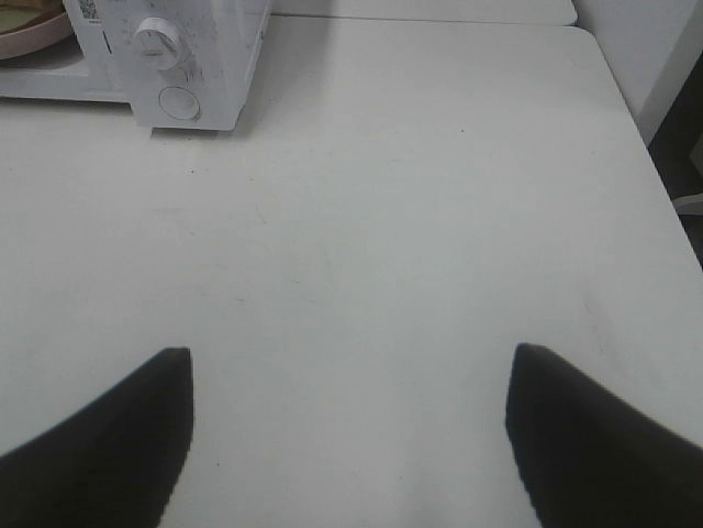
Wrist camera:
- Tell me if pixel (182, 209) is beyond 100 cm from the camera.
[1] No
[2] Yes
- 1
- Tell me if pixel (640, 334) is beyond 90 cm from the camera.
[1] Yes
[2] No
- 2
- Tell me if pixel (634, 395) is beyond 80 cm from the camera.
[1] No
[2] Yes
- 1
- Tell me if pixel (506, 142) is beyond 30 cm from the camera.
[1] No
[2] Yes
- 2
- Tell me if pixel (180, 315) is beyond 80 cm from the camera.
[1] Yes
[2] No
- 2
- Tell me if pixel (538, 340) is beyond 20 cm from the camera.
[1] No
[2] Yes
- 2
